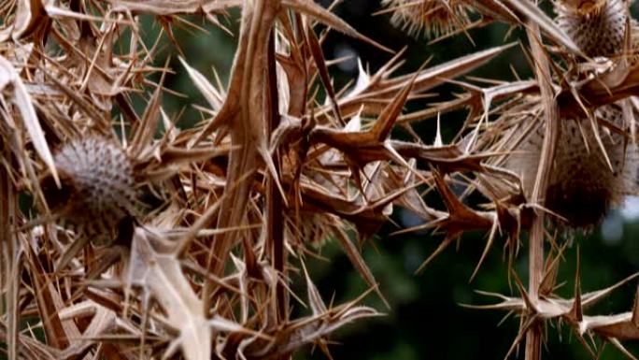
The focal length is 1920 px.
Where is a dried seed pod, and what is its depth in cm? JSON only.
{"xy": [582, 168], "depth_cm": 85.5}
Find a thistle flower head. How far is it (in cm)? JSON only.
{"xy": [92, 186], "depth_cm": 63.1}
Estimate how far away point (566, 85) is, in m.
0.799
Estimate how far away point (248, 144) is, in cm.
67.7
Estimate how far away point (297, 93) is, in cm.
74.0
